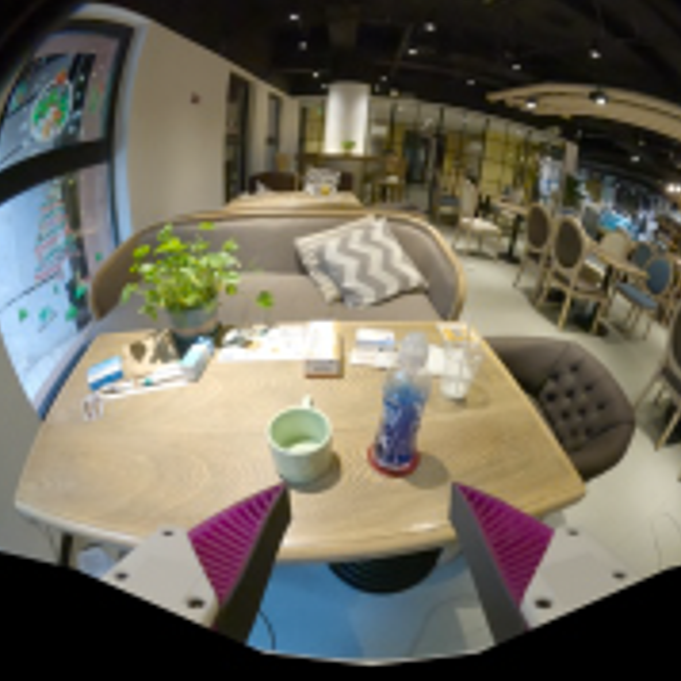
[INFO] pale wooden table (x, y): x=174, y=453
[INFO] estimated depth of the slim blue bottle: 45 centimetres.
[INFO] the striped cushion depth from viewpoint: 153 centimetres.
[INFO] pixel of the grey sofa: x=281, y=250
